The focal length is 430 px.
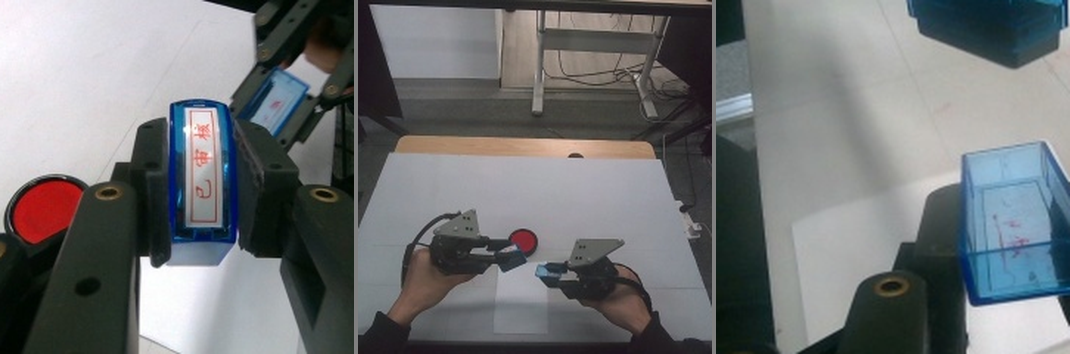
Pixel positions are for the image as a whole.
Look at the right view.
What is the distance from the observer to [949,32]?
0.129m

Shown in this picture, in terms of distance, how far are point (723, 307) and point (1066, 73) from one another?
251 mm

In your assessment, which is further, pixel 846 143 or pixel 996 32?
pixel 846 143

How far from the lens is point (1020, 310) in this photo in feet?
0.609

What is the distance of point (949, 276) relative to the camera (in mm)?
77

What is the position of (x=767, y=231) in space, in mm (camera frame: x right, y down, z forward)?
(-64, 29, 238)

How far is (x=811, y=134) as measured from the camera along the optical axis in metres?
0.278

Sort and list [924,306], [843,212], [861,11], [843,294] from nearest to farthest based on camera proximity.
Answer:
[924,306] → [843,294] → [843,212] → [861,11]

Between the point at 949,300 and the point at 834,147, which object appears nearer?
the point at 949,300

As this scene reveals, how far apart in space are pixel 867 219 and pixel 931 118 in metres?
0.081

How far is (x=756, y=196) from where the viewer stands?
11.61 inches

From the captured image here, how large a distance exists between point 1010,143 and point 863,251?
10.5cm

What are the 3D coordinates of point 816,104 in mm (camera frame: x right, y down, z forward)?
(-48, -47, 294)

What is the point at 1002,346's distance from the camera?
178 mm

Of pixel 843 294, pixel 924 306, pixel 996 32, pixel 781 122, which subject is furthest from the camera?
pixel 781 122

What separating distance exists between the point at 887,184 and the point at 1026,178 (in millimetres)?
131

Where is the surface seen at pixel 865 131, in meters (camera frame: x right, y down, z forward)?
(-0.016, -0.028, 0.272)

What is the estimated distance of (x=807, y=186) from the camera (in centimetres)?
25.3

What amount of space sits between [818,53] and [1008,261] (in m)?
0.284

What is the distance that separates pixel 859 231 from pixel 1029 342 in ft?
0.335

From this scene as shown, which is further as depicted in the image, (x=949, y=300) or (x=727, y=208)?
(x=727, y=208)

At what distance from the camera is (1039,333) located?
0.582 ft

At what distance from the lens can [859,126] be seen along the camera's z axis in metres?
0.276
